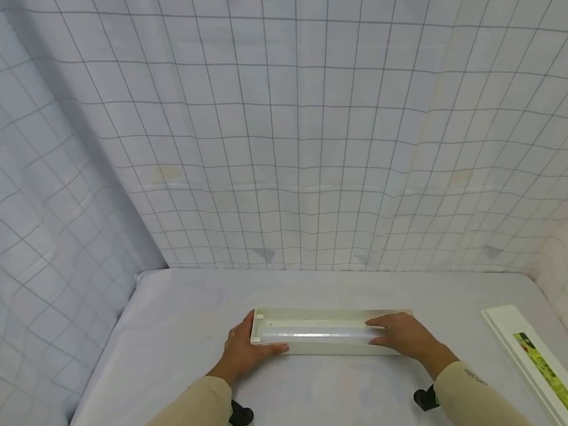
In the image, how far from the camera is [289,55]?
459 millimetres

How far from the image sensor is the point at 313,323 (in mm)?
674

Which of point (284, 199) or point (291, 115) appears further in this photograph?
point (284, 199)

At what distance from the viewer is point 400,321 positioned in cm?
56.5

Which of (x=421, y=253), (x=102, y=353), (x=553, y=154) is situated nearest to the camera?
(x=553, y=154)

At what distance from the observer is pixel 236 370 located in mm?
567

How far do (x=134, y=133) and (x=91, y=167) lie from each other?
5.19 inches

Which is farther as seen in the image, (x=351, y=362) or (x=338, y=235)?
(x=338, y=235)

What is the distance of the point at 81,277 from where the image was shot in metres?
0.617

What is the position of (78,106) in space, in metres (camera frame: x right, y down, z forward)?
(-0.325, -0.189, 0.539)

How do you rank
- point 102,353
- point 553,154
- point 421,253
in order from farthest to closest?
point 421,253
point 102,353
point 553,154

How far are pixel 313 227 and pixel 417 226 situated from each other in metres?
0.242

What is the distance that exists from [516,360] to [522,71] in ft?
1.980

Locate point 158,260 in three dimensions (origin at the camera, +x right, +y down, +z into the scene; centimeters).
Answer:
(-31.1, 13.3, 82.2)

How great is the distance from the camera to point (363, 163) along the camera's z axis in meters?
0.580

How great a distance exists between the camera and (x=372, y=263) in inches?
30.96

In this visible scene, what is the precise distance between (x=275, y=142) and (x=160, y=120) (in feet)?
0.632

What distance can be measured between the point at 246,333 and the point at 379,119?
1.712 ft

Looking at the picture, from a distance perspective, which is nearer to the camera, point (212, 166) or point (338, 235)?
point (212, 166)

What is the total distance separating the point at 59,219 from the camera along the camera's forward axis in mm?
567

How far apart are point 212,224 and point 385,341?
45.5 centimetres

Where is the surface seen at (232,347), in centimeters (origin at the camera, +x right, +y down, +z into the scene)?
(-9.6, 28.6, 61.0)

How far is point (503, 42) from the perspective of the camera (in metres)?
0.423
